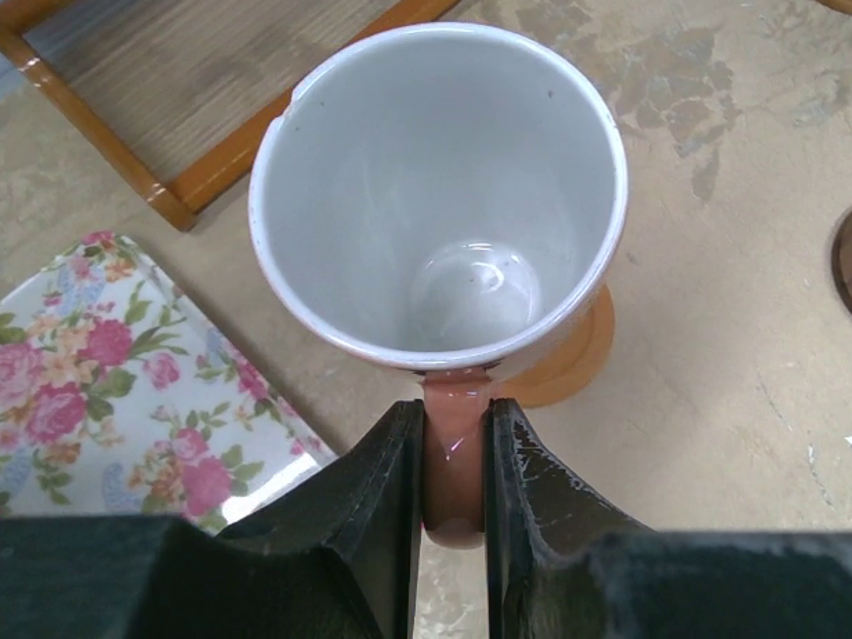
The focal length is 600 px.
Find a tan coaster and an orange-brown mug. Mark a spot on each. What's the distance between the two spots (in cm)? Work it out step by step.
Tan coaster: at (568, 369), depth ≈ 28.7 cm
Orange-brown mug: at (438, 189), depth ≈ 17.3 cm
Offset across the image ≈ 8.2 cm
Depth offset = 28.7 - 17.3 = 11.4 cm
Total distance = √(offset across the image² + depth offset²) = √(8.2² + 11.4²) = 14.0 cm
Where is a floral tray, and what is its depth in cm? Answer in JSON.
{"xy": [91, 410], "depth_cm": 28.8}
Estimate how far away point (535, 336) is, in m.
0.115
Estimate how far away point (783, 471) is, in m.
0.277
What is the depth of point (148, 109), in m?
0.340
